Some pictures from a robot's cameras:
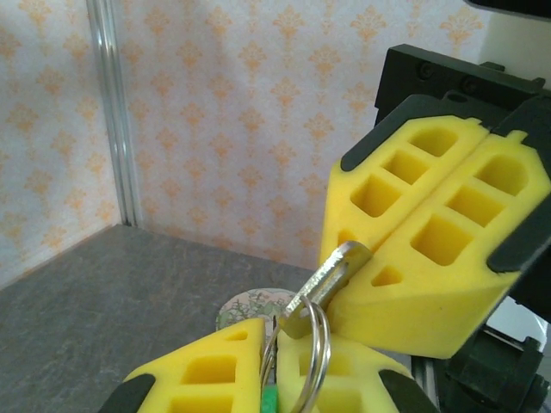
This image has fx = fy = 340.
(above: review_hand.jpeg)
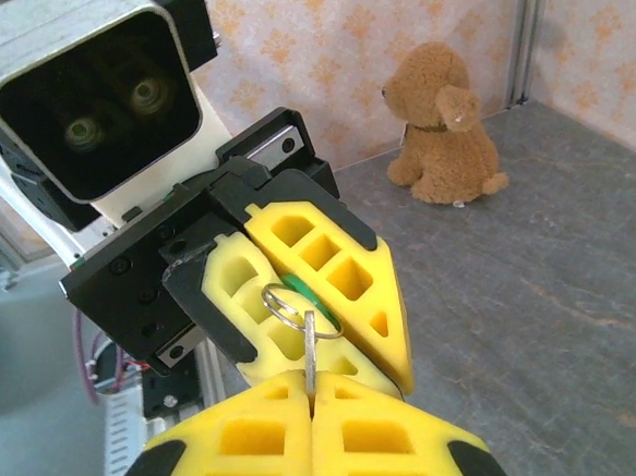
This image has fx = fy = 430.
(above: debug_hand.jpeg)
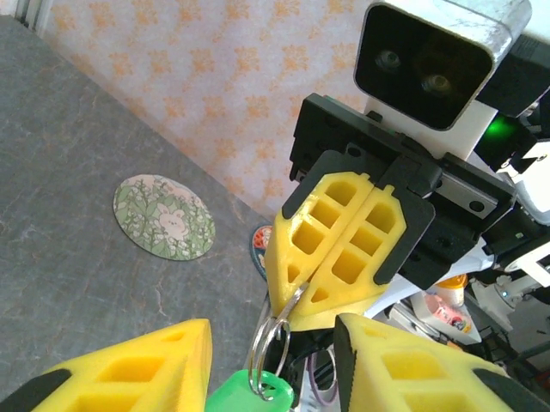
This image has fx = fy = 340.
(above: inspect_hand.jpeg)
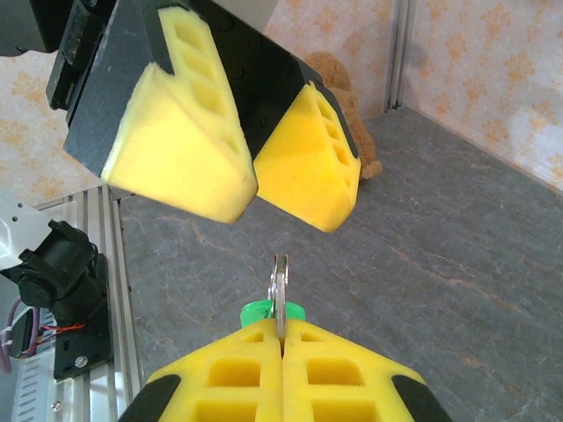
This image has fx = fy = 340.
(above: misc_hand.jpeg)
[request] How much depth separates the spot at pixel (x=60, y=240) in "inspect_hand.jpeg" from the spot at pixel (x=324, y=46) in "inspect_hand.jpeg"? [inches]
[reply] 7.6 inches.
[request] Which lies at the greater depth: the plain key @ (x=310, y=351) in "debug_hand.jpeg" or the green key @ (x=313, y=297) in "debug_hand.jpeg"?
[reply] The green key.
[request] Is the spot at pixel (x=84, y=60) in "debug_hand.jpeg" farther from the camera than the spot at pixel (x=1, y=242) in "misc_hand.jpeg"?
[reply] No.
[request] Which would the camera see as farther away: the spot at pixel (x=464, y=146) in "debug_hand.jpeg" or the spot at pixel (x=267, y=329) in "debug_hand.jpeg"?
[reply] The spot at pixel (x=464, y=146) in "debug_hand.jpeg".
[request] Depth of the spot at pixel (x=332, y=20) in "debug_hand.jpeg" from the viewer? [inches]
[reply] 27.2 inches.
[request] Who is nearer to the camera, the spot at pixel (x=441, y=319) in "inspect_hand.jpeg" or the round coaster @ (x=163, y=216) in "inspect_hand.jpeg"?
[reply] The round coaster @ (x=163, y=216) in "inspect_hand.jpeg".
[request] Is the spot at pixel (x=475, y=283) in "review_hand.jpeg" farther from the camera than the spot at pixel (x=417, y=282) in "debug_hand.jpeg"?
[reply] No.
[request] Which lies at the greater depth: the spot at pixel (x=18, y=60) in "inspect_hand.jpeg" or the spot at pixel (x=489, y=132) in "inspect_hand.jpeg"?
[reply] The spot at pixel (x=18, y=60) in "inspect_hand.jpeg".
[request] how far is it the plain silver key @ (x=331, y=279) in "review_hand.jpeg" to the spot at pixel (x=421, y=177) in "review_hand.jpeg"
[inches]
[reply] 1.4 inches.
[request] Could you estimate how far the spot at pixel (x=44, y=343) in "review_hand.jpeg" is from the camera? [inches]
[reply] 19.8 inches.
